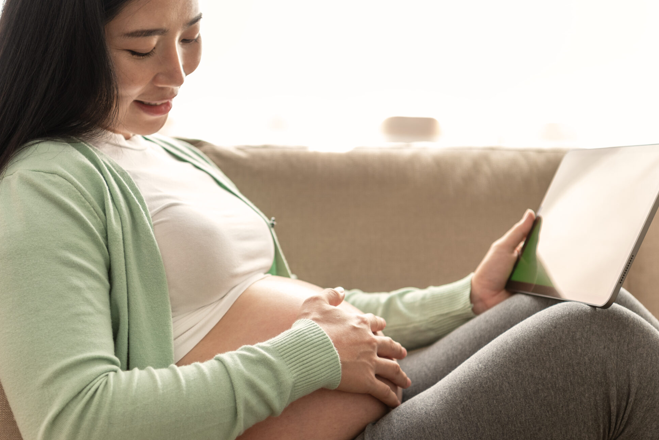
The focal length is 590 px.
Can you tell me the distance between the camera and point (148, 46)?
29.3 inches

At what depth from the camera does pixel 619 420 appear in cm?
64

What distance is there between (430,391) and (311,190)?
2.14ft

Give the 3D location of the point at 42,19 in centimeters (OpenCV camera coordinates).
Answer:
(-33, -23, 70)

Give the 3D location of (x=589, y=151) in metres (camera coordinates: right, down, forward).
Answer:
(0.44, -0.12, 0.96)

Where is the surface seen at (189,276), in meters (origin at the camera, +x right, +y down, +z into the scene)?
(-0.18, 0.07, 0.76)

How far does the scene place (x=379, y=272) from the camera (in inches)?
49.3

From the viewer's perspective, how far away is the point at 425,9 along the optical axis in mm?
1513

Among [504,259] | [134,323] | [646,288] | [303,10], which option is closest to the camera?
[134,323]

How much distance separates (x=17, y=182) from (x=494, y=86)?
123cm

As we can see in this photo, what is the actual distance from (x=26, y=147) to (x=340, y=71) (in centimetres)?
97

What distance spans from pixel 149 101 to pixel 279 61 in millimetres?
752

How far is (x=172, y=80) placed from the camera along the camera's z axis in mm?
799

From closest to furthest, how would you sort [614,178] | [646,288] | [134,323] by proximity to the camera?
[134,323] < [614,178] < [646,288]

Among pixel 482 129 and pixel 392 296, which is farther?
pixel 482 129

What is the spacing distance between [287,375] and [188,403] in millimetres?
104

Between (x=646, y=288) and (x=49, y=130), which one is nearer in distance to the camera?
(x=49, y=130)

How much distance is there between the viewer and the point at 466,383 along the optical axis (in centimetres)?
66

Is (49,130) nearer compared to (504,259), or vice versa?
(49,130)

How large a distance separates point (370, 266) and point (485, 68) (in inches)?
26.3

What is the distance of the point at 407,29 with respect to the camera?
1.52m

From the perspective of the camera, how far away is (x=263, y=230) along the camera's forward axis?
95cm

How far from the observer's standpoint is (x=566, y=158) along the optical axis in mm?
1059
